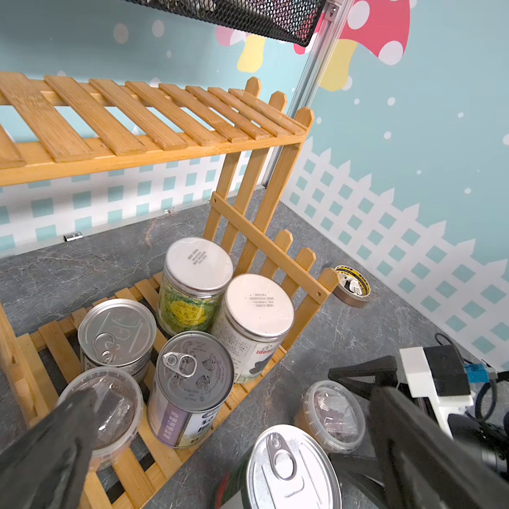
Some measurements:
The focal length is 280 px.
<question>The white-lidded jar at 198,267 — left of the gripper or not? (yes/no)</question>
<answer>yes</answer>
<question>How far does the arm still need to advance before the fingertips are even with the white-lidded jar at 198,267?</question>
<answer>Looking down the gripper's axis, the fingertips are behind the white-lidded jar at 198,267 by 23.0 centimetres.</answer>
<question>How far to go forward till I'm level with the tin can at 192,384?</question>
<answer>Depth-wise, along the approach, the tin can at 192,384 lies in front of the fingers by 11.5 centimetres.</answer>
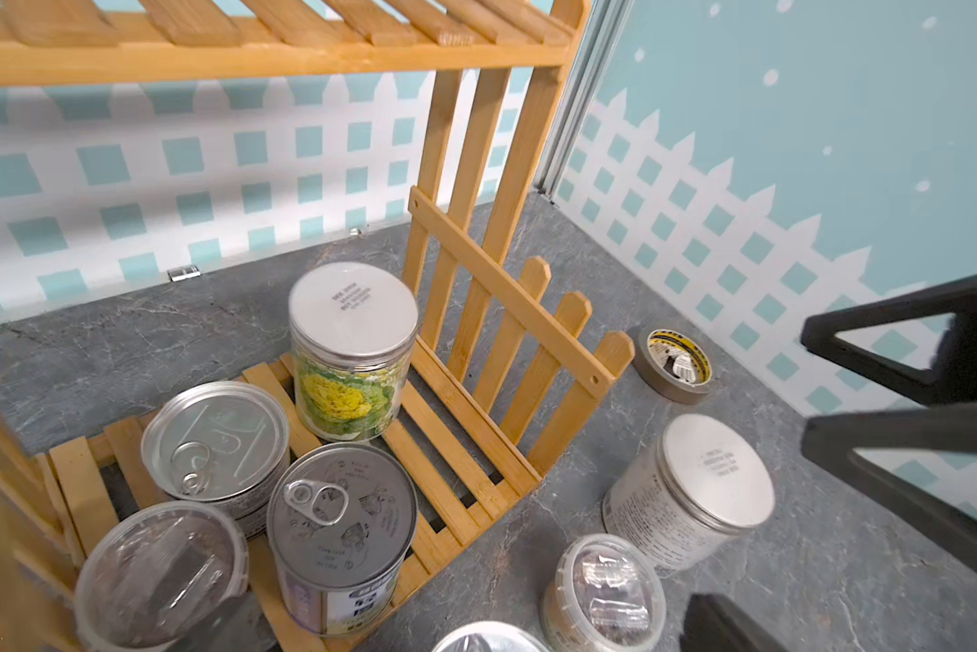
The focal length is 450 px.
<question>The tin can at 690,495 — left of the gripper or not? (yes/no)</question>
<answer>no</answer>
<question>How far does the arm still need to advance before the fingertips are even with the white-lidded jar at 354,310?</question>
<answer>Looking down the gripper's axis, the fingertips are behind the white-lidded jar at 354,310 by 21.8 centimetres.</answer>
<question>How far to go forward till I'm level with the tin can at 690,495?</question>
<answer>Depth-wise, along the approach, the tin can at 690,495 lies in front of the fingers by 17.0 centimetres.</answer>
